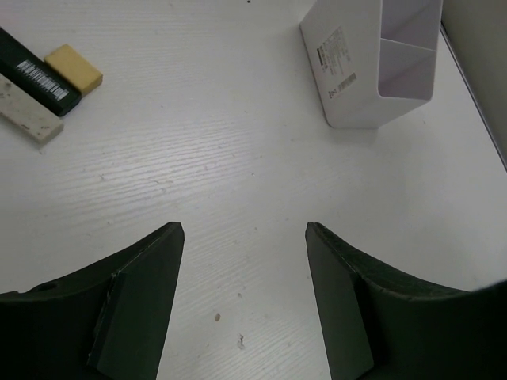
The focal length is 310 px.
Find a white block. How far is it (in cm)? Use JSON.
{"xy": [34, 119], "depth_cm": 20.4}
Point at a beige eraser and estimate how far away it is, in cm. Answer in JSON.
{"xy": [64, 59], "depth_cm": 22.2}
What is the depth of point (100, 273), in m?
0.085
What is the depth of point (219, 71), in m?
0.299
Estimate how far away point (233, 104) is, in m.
0.297
